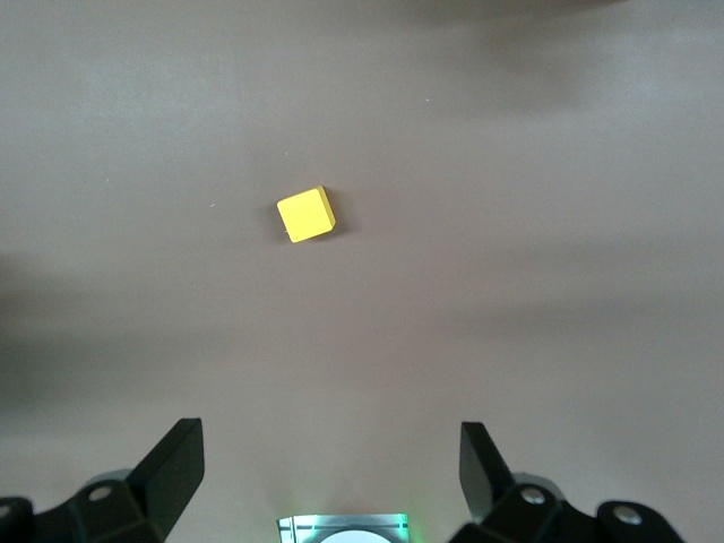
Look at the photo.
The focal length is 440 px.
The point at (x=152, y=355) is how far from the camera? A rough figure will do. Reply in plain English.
I'd say 23 in.
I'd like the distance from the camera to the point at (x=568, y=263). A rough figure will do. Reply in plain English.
Depth: 21 in.
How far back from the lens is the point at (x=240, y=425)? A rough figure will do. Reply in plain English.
I'd say 24 in.
